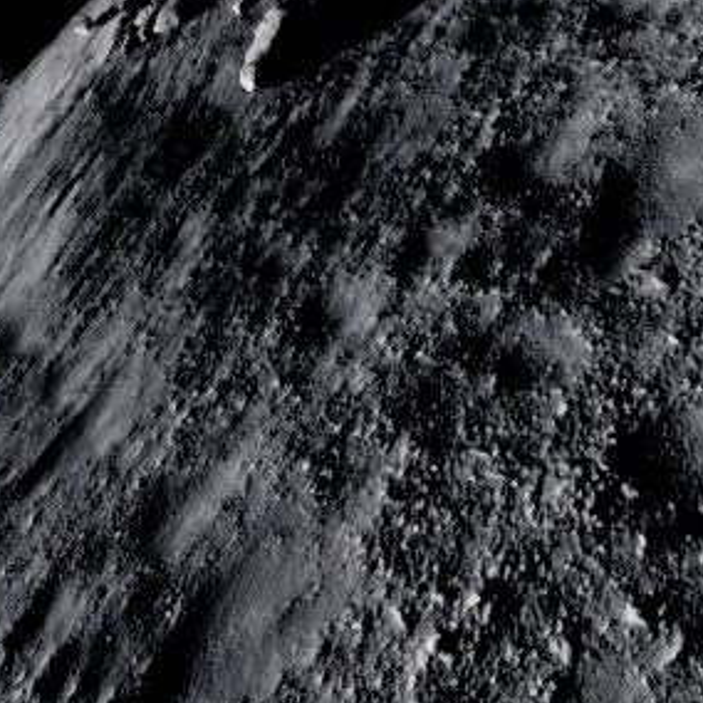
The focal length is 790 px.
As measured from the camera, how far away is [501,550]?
153 inches

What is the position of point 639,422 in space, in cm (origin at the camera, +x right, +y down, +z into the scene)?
(152, 37, 397)

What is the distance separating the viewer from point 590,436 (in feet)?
13.5

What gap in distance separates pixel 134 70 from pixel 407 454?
1436 cm

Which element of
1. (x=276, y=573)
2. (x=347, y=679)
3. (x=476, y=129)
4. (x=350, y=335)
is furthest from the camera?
(x=476, y=129)

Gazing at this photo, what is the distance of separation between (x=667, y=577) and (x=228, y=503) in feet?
11.4

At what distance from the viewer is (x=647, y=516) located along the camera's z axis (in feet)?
11.4

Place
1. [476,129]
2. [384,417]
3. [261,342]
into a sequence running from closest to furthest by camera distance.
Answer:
[384,417] → [261,342] → [476,129]

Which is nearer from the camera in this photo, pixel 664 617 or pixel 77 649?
pixel 664 617

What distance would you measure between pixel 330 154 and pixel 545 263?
4738mm

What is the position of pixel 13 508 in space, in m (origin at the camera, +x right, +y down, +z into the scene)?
(-3.05, 1.55, 8.07)

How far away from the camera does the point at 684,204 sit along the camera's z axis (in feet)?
17.0

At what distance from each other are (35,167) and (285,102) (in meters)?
7.81

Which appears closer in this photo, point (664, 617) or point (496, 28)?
point (664, 617)

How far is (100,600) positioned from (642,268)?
4.41m

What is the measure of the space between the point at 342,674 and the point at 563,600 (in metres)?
1.25

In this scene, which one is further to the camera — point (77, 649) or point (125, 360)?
point (125, 360)

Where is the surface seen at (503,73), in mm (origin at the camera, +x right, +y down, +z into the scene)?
(1662, -2816, 8712)

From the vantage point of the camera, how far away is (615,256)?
5241 millimetres

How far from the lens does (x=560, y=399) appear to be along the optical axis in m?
4.49

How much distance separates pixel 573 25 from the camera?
8.44 m

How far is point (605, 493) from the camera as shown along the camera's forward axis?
3748 mm

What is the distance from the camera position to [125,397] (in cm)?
841
